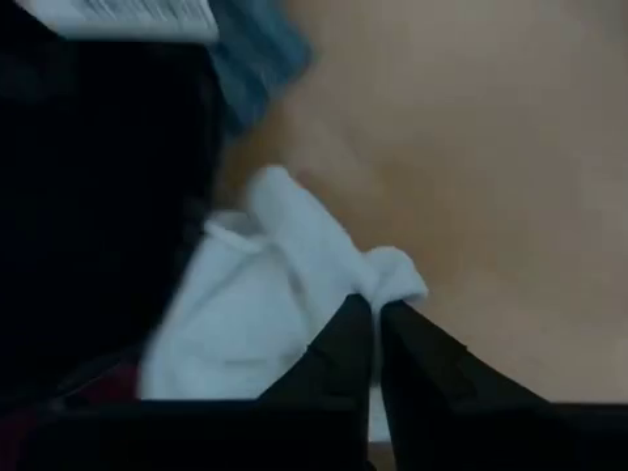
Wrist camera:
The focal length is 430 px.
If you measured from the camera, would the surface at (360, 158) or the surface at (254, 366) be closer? surface at (254, 366)
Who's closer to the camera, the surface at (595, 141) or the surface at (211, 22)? surface at (211, 22)
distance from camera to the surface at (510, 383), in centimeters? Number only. 6.1
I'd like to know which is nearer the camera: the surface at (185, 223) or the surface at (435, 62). surface at (185, 223)
